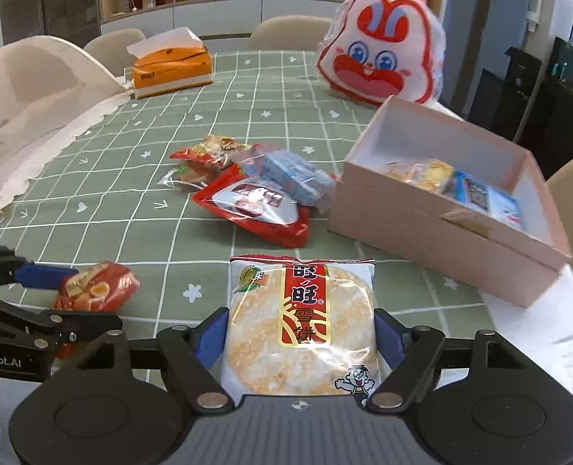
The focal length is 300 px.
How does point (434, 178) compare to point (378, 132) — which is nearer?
point (434, 178)

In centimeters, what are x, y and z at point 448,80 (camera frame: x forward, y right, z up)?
(254.9, 172.5, 167.7)

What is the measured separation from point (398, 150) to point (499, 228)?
0.207 metres

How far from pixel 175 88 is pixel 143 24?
3.436 ft

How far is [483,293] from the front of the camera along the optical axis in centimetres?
20.2

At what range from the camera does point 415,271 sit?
218mm

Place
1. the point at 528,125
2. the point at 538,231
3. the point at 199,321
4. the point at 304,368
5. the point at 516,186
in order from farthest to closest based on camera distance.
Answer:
1. the point at 528,125
2. the point at 516,186
3. the point at 538,231
4. the point at 199,321
5. the point at 304,368

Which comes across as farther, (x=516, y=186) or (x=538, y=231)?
(x=516, y=186)

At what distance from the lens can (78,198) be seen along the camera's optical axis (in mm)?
273

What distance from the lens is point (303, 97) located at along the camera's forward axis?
0.462 m

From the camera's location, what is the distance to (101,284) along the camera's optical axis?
0.164 meters

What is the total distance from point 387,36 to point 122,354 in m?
0.496

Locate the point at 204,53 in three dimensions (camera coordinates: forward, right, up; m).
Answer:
(0.480, -0.161, 0.345)

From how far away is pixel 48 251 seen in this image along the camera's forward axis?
0.219 m

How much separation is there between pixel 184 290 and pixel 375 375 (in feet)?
0.483

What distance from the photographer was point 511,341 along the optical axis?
0.170m

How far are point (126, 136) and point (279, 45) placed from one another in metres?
0.684

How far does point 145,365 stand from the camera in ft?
0.252

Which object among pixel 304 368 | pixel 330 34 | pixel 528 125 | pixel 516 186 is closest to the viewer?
pixel 304 368

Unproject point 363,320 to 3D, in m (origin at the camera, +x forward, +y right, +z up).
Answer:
(0.117, 0.032, -0.037)

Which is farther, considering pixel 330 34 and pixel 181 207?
pixel 330 34

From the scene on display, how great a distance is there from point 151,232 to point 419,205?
216mm

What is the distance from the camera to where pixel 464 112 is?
2.482 metres
